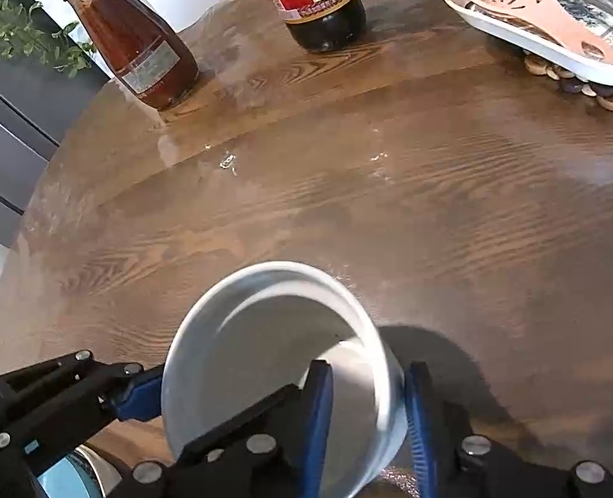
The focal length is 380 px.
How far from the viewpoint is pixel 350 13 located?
250 millimetres

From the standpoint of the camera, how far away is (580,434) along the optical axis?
0.340 ft

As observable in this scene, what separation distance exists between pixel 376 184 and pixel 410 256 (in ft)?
0.16

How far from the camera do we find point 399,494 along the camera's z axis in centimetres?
12.6

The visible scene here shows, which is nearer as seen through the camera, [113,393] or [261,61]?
[113,393]

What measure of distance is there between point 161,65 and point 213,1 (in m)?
1.13

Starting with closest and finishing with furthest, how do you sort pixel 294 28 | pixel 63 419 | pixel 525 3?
pixel 63 419 < pixel 525 3 < pixel 294 28

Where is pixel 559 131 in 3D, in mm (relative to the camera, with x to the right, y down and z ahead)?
(133, -67, 163)

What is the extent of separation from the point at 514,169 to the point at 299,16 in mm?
194

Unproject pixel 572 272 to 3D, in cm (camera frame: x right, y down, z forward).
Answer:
(11.3, 0.8, 13.3)

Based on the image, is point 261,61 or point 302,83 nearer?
point 302,83

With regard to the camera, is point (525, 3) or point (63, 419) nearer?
point (63, 419)

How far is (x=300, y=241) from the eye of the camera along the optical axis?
204mm

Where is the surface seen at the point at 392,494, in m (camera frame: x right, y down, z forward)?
(0.032, 0.100, 0.128)

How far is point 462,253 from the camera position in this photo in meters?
0.16

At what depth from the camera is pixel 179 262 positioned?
9.55 inches

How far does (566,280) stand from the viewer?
0.13 meters

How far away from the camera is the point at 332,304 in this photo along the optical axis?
0.12 meters

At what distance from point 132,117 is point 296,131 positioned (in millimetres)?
274

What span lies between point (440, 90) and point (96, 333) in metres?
0.30

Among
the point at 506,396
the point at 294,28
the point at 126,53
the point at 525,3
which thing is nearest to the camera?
the point at 506,396

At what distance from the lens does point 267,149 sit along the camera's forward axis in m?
0.25

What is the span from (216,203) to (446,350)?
0.17 metres
